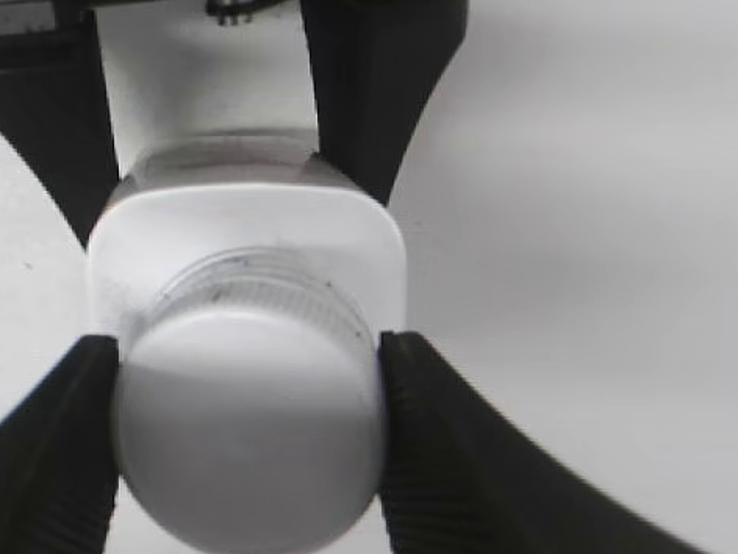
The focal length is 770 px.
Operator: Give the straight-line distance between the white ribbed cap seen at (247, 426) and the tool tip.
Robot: 2.7 cm
